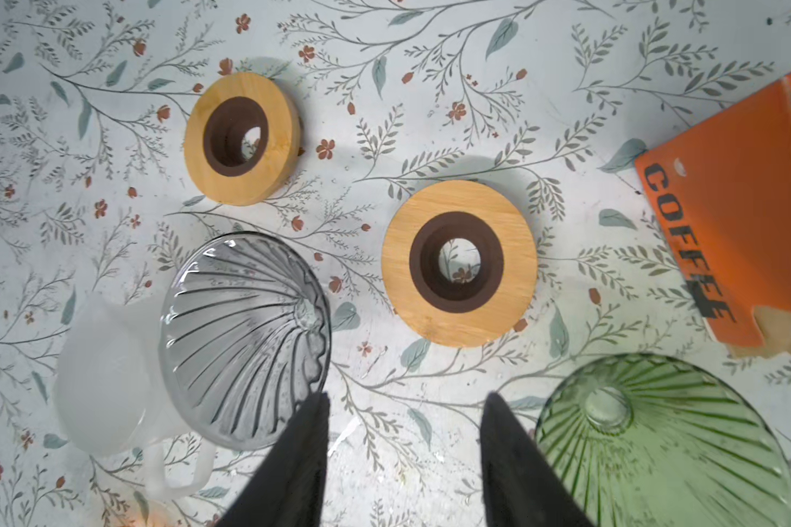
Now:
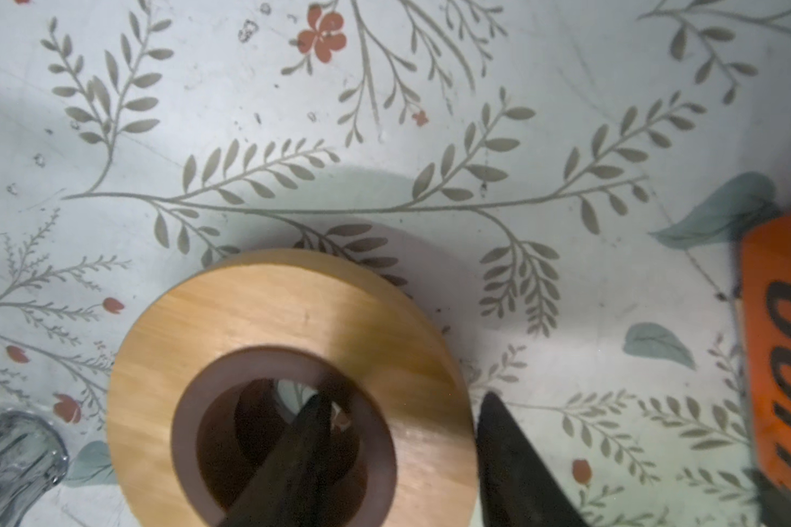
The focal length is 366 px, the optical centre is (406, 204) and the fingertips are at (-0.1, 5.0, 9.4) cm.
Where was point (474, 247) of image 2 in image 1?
[522, 182]
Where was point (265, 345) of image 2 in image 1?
[447, 212]
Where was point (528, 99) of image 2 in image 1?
[536, 123]
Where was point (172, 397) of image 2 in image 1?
[410, 240]
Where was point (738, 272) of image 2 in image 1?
[641, 180]
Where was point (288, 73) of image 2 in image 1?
[445, 125]
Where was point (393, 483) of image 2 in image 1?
[503, 262]
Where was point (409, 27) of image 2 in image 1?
[488, 105]
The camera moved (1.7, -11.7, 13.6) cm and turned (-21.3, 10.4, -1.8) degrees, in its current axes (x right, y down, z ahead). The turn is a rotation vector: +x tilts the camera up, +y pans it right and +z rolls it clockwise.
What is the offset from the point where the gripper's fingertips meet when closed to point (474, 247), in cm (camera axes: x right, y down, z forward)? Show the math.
In image 1: (522, 182)
Lens distortion: small
Corrected for the turn = (522, 182) rotated by (21.3, -10.4, 1.8) degrees = (462, 42)
Disparity in y = 42 - 247 = -205 px
Pixels from centre = 42 - 204 = -162 px
Depth = (focal length · move down - pixels from centre · move ahead) / disparity = (366 · (-11.7) - (-162) · 13.6) / (-205) = (-4282.2 - (-2203.2)) / (-205) = -2079 / (-205) = 10.1 cm
Right of the camera = (x - centre x) · depth / focal length = (474 - 406) · 10.1 / 366 = 1.9 cm
Down from the camera = (y - centre y) · depth / focal length = (247 - 204) · 10.1 / 366 = 1.2 cm
From the fingertips = (right, down, depth) - fingertips = (1.9, 1.2, 10.1) - (-0.1, 5.0, 9.4) = (2.0, -3.8, 0.7) cm
Between the fingers? no
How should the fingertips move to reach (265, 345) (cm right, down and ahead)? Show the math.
In image 1: (447, 212)
Lens distortion: small
Corrected for the turn = (447, 212) rotated by (21.3, -10.4, 1.8) degrees = (382, 71)
Disparity in y = 71 - 345 = -274 px
Pixels from centre = 71 - 204 = -133 px
Depth = (focal length · move down - pixels from centre · move ahead) / disparity = (366 · (-11.7) - (-133) · 13.6) / (-274) = (-4282.2 - (-1808.8)) / (-274) = -2473.4 / (-274) = 9.0 cm
Right of the camera ≈ -3.5 cm
Down from the camera ≈ 3.3 cm
From the fingertips = (right, down, depth) - fingertips = (-3.5, 3.3, 9.0) - (-0.1, 5.0, 9.4) = (-3.4, -1.7, -0.4) cm
Between the fingers? maybe
